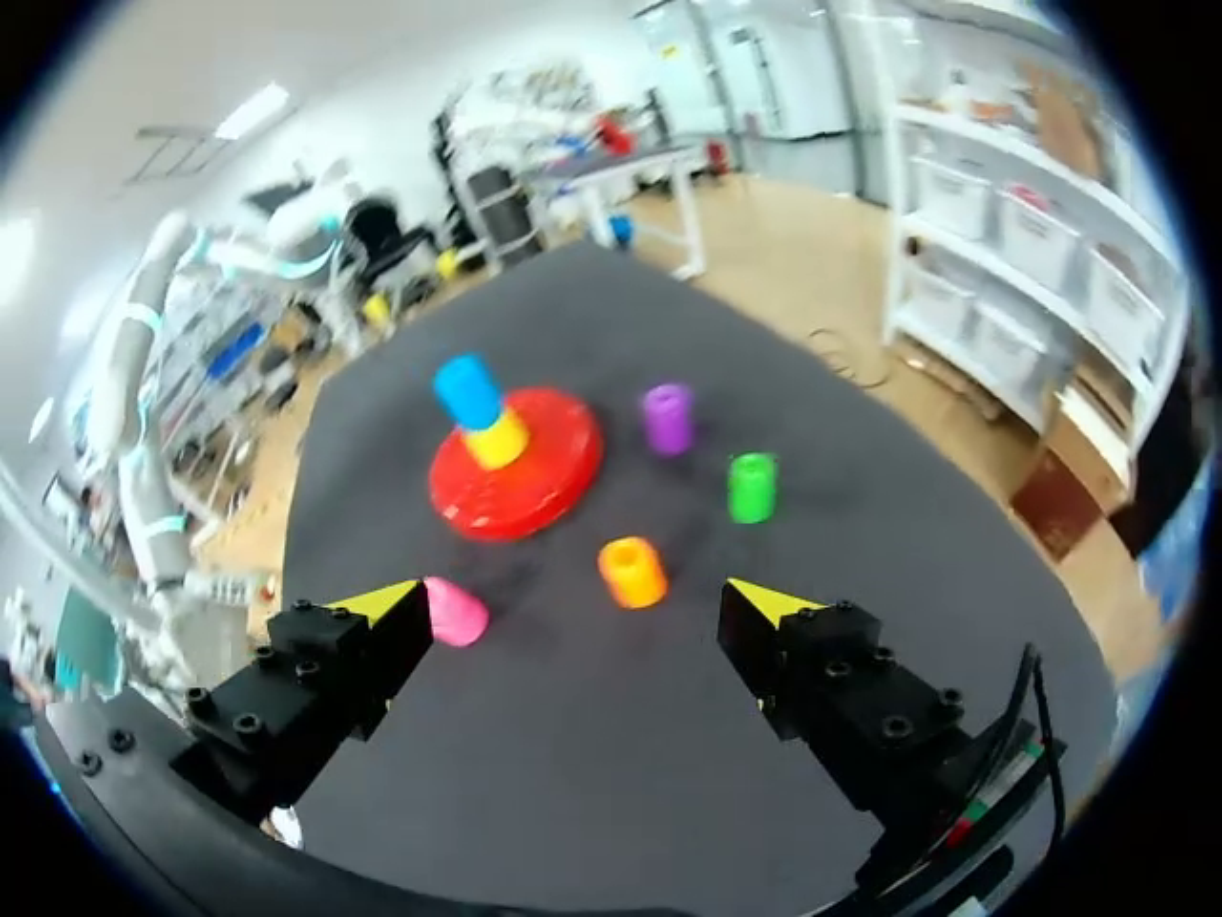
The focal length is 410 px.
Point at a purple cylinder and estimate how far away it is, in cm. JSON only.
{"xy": [669, 402], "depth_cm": 32.4}
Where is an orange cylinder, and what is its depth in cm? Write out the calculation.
Pixel: (631, 564)
Opposite edges: (607, 585), (660, 559)
Apparent span = √((660 − 607)² + (585 − 559)²) = 59 px
Actual span ≈ 3.8 cm
Depth = focal length × actual span ÷ apparent span = 410 × 3.8 ÷ 59 = 26.4 cm
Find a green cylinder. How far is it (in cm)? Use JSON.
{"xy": [753, 472], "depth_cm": 25.6}
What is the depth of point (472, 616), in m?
0.28
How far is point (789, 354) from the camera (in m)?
0.39
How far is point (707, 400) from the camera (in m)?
0.38
